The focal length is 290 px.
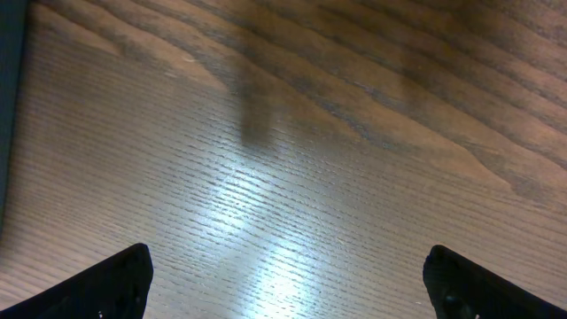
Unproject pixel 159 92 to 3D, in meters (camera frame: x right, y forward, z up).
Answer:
(-0.067, 0.151, 0.035)

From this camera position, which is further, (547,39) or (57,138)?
(57,138)

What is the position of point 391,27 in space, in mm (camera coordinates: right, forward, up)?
(50, 137, 64)

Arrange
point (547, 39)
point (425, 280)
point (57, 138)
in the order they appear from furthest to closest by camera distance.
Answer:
point (57, 138) → point (547, 39) → point (425, 280)

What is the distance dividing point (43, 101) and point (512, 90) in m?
0.246

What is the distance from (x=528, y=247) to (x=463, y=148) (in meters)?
0.074

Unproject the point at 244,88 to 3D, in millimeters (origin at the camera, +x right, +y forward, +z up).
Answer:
(-21, 148, 37)

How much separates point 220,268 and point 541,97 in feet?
0.650

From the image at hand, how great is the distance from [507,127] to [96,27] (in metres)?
0.216

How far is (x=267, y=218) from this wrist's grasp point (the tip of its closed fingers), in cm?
7.3

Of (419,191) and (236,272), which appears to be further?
(236,272)

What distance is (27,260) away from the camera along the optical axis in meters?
0.186

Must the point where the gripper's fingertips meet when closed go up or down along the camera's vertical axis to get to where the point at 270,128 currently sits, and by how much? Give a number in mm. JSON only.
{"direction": "up", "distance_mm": 51}

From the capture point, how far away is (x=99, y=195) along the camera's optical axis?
17.0 centimetres

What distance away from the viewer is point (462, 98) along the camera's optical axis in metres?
0.144

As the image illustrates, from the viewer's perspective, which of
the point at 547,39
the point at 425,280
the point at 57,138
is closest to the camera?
the point at 425,280

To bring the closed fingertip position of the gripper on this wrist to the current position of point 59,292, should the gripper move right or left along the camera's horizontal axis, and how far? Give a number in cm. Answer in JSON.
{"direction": "left", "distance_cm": 5.1}

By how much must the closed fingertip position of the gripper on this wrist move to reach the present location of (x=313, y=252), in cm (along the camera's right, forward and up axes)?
(1.7, 7.7, -2.1)

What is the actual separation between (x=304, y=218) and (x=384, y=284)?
66mm

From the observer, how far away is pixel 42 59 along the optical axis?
150mm

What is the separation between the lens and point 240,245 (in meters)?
0.174

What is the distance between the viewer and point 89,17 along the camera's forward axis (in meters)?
0.143

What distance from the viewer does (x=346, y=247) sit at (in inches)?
6.70

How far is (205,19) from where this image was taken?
0.140 meters

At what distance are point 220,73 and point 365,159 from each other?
8.8cm

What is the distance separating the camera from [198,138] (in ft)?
0.515
